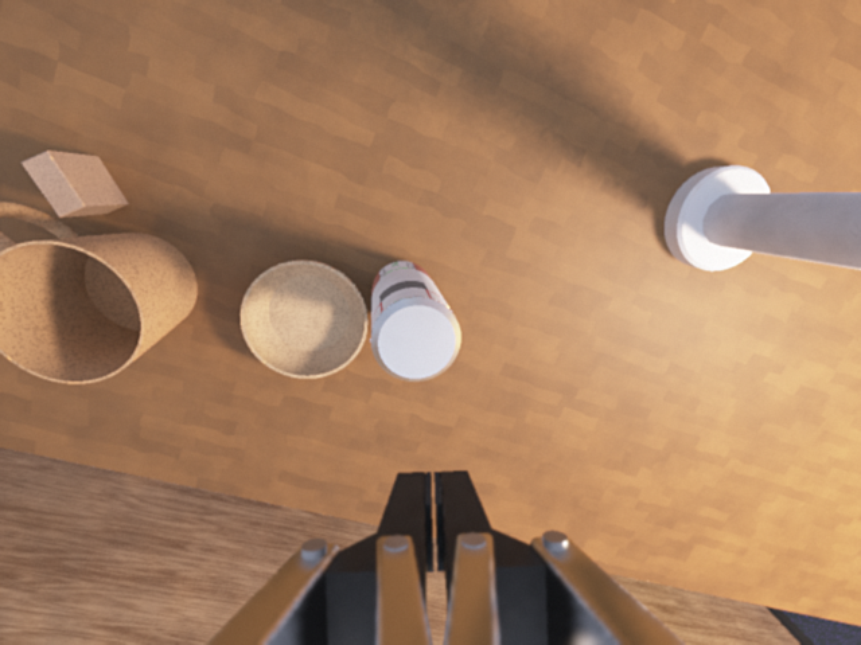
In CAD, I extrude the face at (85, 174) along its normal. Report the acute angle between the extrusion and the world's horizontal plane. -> 0 deg
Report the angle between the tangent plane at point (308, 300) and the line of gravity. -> 90 deg
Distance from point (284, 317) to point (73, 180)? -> 0.164 m
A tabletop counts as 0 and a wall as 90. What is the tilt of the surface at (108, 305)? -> 1 deg
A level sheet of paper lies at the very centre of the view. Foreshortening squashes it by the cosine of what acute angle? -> 19 deg
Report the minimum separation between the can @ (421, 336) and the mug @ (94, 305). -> 0.139 m
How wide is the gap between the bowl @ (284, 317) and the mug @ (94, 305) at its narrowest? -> 0.041 m
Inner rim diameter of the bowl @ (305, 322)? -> 0.095 m
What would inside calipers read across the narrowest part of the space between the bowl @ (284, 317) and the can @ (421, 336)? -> 0.006 m
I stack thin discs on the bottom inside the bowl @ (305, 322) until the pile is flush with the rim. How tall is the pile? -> 0.024 m
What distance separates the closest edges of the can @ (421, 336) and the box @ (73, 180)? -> 0.195 m
